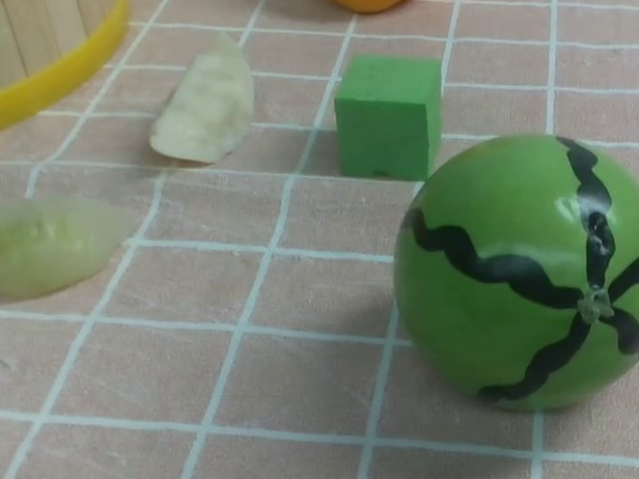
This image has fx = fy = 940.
**Range to the spot at pixel (554, 338)?**
Approx. 8.9 in.

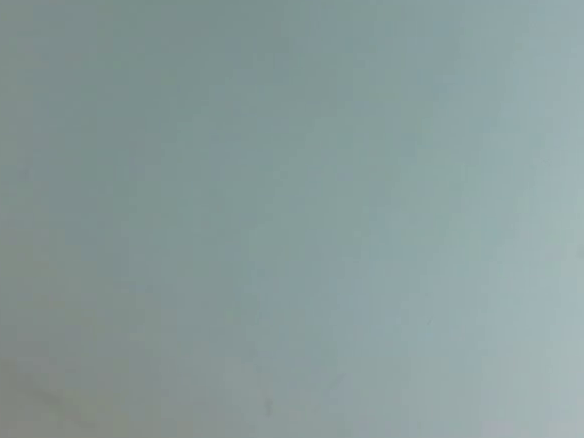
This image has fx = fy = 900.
**Range to the spot at pixel (181, 190)?**
Approx. 25.3 in.

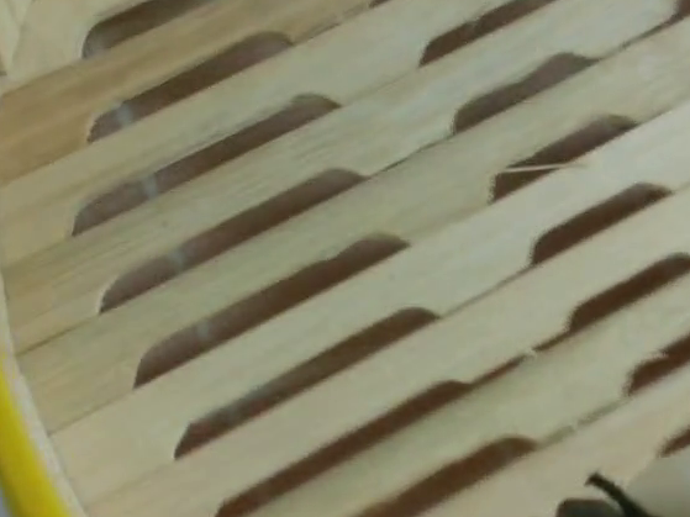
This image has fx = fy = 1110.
**Range to the spot at pixel (473, 452)?**
Approx. 7.5 in.

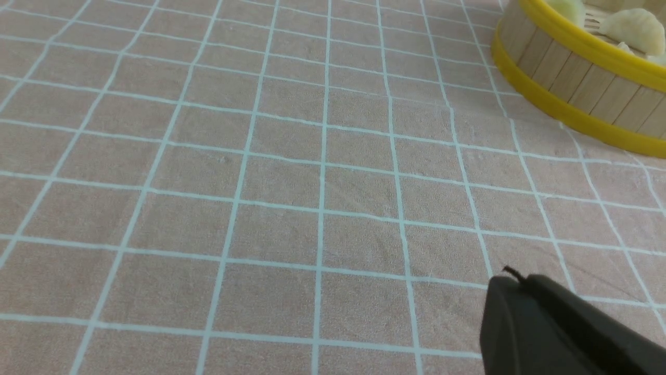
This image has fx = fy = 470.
**Range to the spot at pixel (122, 305)?**
Approx. 8.2 in.

